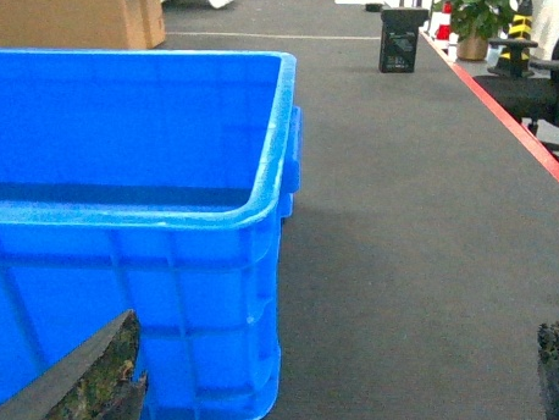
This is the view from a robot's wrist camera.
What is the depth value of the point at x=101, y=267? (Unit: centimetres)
roughly 25.1 cm
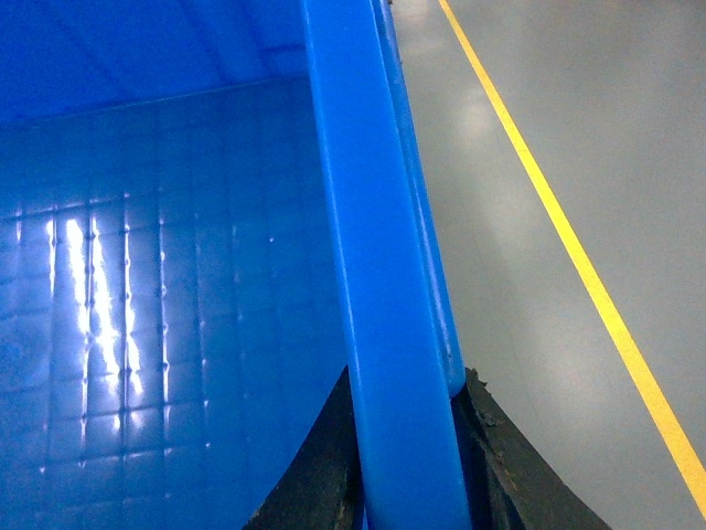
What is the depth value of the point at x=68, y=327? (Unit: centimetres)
roughly 24.8 cm
